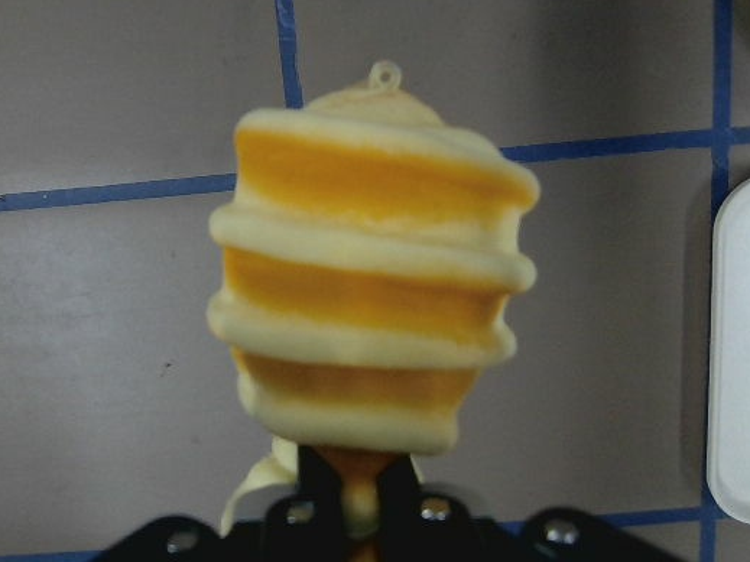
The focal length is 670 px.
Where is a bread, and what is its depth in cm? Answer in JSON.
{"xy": [376, 301], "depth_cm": 11.3}
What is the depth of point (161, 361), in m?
0.413
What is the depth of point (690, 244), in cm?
39.2
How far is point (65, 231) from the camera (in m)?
0.398
